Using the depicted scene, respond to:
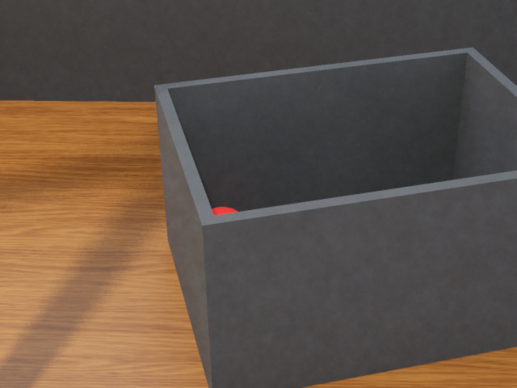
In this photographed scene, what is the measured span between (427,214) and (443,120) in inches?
12.94

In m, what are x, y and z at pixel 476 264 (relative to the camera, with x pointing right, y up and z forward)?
(0.219, -0.071, 0.906)

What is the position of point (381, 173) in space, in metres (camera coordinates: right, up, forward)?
(0.161, 0.027, 1.176)

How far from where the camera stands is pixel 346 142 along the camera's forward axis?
3.734 ft

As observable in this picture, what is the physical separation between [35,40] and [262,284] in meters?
0.938

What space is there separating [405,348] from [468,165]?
0.312 meters

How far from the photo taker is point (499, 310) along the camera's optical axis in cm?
94.8

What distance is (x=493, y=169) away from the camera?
1086 mm

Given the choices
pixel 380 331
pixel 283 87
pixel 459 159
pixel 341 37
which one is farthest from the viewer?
pixel 341 37

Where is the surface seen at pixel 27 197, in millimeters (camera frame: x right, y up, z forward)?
(-323, -5, 1261)

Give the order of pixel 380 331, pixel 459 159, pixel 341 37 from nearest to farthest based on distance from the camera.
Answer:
pixel 380 331, pixel 459 159, pixel 341 37

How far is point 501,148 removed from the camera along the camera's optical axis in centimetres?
106.0

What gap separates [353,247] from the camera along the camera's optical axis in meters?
0.856

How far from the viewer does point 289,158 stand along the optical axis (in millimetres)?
1130

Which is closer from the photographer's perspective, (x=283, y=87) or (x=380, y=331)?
(x=380, y=331)

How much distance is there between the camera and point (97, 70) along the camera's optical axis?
1.644 metres

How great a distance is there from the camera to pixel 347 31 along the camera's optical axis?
5.171 ft

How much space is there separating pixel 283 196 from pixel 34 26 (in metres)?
0.690

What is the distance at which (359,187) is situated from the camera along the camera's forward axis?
3.869 ft

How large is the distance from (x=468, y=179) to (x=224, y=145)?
13.47 inches

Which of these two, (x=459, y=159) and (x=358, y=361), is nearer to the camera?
(x=358, y=361)

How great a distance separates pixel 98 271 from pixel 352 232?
0.396m
